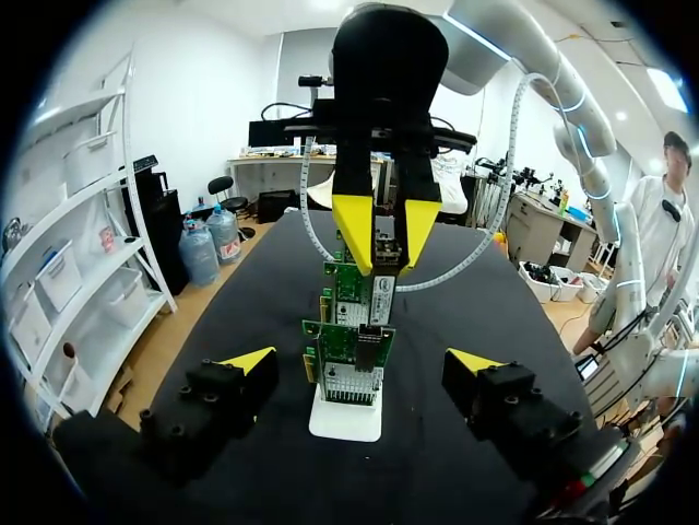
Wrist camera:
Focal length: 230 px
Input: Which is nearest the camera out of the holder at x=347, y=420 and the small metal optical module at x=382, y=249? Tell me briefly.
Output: The small metal optical module.
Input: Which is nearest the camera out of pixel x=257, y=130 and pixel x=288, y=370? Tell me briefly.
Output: Pixel x=288, y=370.
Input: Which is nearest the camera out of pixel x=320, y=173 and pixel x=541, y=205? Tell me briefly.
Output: Pixel x=541, y=205.
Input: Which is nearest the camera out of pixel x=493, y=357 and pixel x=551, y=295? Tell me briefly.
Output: Pixel x=493, y=357.
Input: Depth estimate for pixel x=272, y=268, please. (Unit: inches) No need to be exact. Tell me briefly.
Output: Maybe 18 inches.
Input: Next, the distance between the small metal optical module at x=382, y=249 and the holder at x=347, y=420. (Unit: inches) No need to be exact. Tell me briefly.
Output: 8 inches
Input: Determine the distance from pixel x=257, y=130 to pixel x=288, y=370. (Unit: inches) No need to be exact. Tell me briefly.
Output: ~117 inches
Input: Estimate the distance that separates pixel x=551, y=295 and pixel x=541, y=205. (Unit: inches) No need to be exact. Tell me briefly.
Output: Best guess: 32 inches.
